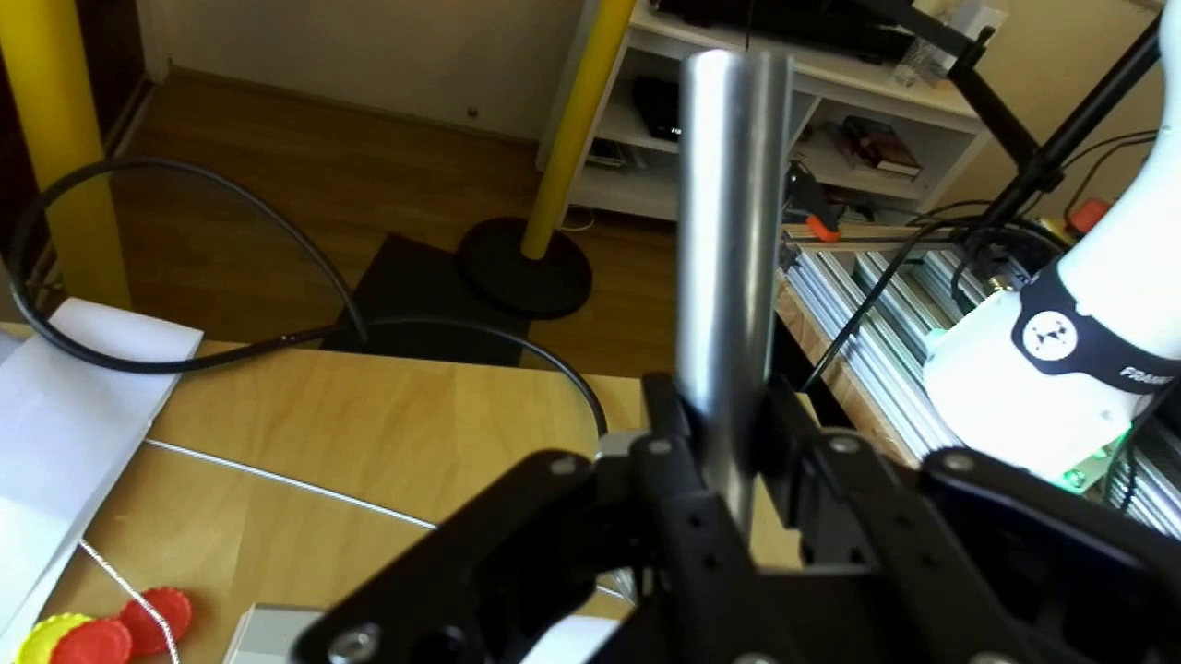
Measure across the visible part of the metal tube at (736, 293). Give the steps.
Real span ≈ 2.0 cm
Endpoints: (678, 292), (773, 294)
Span in pixels = sqrt((773 - 678)^2 + (294 - 292)^2) = 95 px
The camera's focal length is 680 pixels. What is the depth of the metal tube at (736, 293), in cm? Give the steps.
Distance from the camera = focal length * real span / span in pixels = 680 * 2.0 / 95 = 14.3 cm
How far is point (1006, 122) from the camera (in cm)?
78.8
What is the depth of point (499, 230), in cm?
169.8
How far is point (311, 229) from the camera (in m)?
1.555
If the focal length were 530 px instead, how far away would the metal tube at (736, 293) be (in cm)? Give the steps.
Distance from the camera = focal length * real span / span in pixels = 530 * 2.0 / 95 = 11.2 cm
